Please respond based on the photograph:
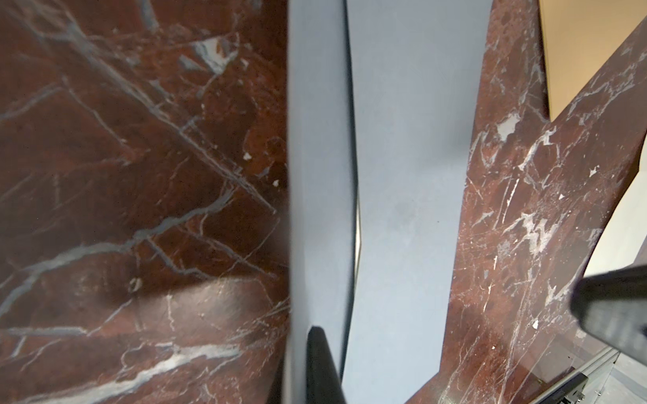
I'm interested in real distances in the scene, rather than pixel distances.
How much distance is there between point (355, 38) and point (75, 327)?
0.139 meters

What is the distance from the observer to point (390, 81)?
11.6 cm

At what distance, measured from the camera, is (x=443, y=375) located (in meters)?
0.238

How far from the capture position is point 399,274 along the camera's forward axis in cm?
16.0

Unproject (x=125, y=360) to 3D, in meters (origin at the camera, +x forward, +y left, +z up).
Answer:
(0.098, 0.076, -0.056)

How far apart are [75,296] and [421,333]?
0.196 m

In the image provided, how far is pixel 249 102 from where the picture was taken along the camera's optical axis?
9.0 cm

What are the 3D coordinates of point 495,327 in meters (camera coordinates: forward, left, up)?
(0.260, -0.157, -0.107)

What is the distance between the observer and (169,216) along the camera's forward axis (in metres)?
0.089

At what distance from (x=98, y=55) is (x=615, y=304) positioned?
17.8 cm

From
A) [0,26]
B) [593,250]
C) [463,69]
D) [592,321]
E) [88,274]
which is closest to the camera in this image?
[0,26]

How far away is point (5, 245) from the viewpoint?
7.0cm

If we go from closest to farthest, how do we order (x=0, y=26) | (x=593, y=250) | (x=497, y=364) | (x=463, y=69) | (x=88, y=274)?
(x=0, y=26)
(x=88, y=274)
(x=463, y=69)
(x=497, y=364)
(x=593, y=250)

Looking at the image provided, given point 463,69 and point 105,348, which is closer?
point 105,348

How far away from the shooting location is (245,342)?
0.123 meters

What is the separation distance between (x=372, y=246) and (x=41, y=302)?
130 mm

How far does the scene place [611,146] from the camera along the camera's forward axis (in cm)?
25.8

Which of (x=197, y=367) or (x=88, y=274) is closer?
(x=88, y=274)

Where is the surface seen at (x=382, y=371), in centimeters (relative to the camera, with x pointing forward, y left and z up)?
(18.4, -3.8, -10.5)

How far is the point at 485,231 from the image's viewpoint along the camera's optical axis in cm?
19.7

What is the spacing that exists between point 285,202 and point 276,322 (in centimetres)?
5.8

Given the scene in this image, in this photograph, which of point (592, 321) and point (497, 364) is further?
point (497, 364)

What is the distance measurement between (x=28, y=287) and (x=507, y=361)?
38.9 cm
